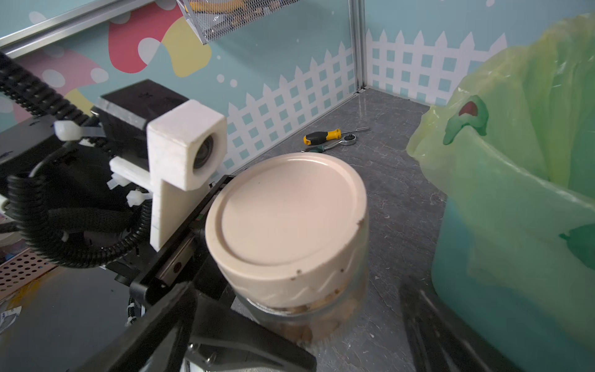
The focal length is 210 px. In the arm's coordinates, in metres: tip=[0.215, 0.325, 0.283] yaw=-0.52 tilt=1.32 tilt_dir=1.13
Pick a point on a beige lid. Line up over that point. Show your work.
Beige lid: at (288, 216)
Where the gripper would land: (294, 298)
Gap right in the image: about 0.002 m
Gap up in the image: about 0.028 m
Image right, in the arm's axes = (cos(yaw), sin(yaw)) = (cos(-0.52), sin(-0.52)) = (0.868, -0.497)
Image up, in the arm's axes = (-sin(yaw), cos(yaw)) = (0.497, 0.868)
Move = gap right * image right + gap up * image up = 0.002 * (0.868, -0.497) + 0.028 * (0.497, 0.868) = (0.016, 0.023) m
New position = tip + move = (0.215, 0.325) + (0.016, 0.023) = (0.231, 0.348) m
Distance to move = sqrt(0.016^2 + 0.023^2) = 0.028 m
Lined up before the move (within 0.02 m)? 0.028 >= 0.02, so no
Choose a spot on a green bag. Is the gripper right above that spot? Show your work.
Green bag: at (531, 128)
Where the gripper would land: (294, 298)
Gap right in the image: about 0.189 m
Gap up in the image: about 0.115 m
Image right, in the arm's axes = (cos(yaw), sin(yaw)) = (cos(-0.52), sin(-0.52)) = (0.868, -0.497)
Image up, in the arm's axes = (-sin(yaw), cos(yaw)) = (0.497, 0.868)
Move = gap right * image right + gap up * image up = 0.189 * (0.868, -0.497) + 0.115 * (0.497, 0.868) = (0.221, 0.006) m
New position = tip + move = (0.215, 0.325) + (0.221, 0.006) = (0.436, 0.331) m
Distance to move = sqrt(0.221^2 + 0.006^2) = 0.221 m
Lined up (within 0.02 m)? 0.221 >= 0.02, so no
